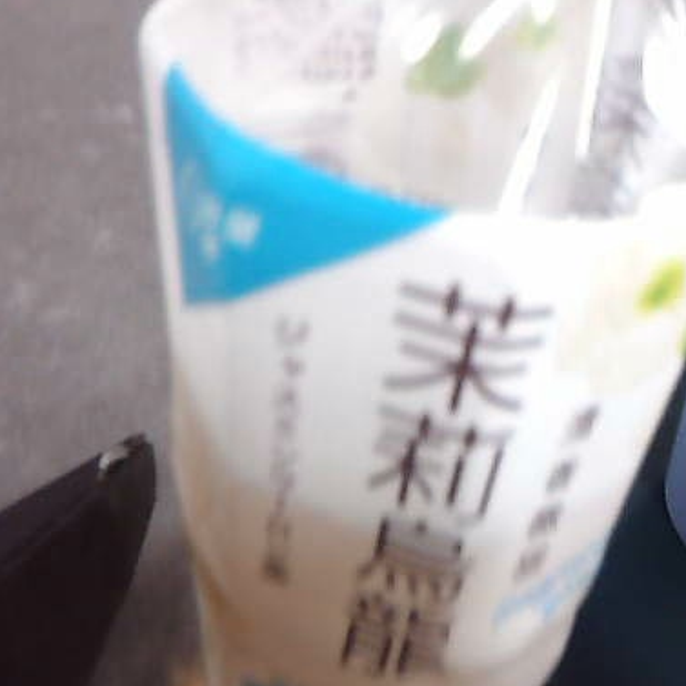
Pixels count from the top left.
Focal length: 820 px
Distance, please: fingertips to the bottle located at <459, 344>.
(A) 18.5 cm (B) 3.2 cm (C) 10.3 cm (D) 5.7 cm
D

